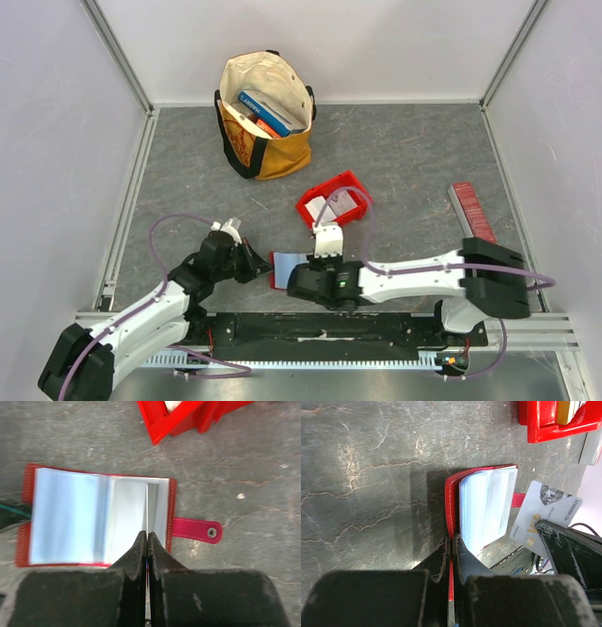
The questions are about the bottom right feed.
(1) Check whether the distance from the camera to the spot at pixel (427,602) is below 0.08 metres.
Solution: Yes.
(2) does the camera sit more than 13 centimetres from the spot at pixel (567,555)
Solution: Yes.
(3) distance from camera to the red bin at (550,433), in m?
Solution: 0.19
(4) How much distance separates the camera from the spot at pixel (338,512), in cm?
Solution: 11
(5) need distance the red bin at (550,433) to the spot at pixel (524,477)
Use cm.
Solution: 10
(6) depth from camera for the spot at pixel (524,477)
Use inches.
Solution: 11
